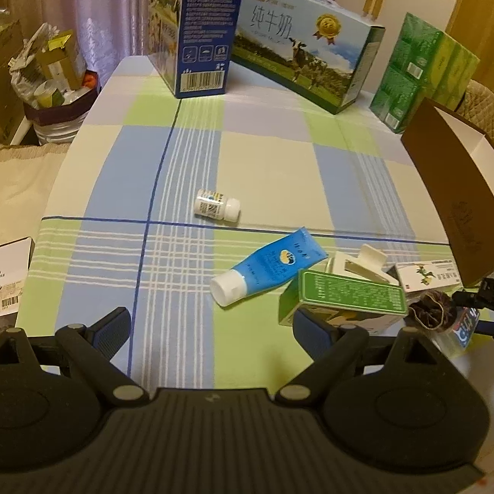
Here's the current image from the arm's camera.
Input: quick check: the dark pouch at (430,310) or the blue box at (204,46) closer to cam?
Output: the dark pouch
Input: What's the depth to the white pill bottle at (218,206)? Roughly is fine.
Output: roughly 30 cm
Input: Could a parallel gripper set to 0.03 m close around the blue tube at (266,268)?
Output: no
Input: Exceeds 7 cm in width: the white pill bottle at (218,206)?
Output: no
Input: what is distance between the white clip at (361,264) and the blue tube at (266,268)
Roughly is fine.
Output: roughly 11 cm
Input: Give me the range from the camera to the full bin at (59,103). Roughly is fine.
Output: roughly 78 cm
